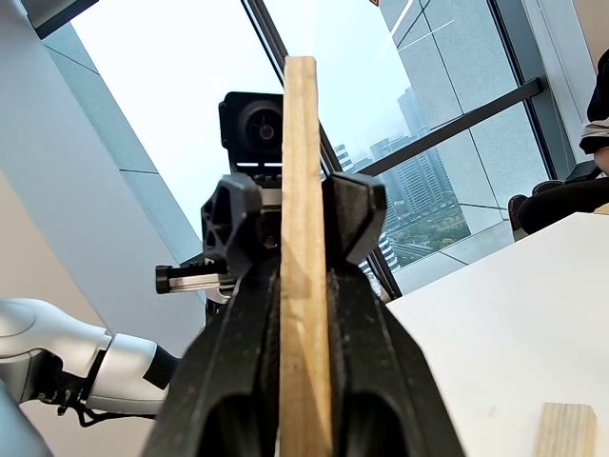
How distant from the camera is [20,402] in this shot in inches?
9.68

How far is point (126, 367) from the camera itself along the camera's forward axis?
282 millimetres

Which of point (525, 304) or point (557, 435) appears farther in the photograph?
point (525, 304)

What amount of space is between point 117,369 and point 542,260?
62.0 cm

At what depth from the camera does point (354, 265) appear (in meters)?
0.085

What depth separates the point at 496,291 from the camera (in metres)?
0.468

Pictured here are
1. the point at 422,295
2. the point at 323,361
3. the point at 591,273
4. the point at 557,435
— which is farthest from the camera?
the point at 422,295

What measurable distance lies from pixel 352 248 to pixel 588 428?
318 mm

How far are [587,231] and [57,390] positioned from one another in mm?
765

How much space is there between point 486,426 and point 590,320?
18.7 cm

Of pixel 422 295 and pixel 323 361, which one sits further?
pixel 422 295

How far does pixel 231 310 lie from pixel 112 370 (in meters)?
0.288

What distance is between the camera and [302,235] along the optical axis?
0.265 feet

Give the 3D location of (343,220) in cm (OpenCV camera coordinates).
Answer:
(1.2, -0.8, 9.0)

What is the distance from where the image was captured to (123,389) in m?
0.279

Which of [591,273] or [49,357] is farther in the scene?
[591,273]

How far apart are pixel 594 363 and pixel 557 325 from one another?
71mm

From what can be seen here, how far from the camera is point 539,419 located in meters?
0.270

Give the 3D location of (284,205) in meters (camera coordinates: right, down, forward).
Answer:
(-0.006, -0.012, 0.086)

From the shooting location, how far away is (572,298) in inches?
15.04

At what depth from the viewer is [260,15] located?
4.589 feet

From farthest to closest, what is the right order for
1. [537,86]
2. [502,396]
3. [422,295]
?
[537,86] > [422,295] > [502,396]

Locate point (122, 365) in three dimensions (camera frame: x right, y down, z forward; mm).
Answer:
(-176, 116, 281)
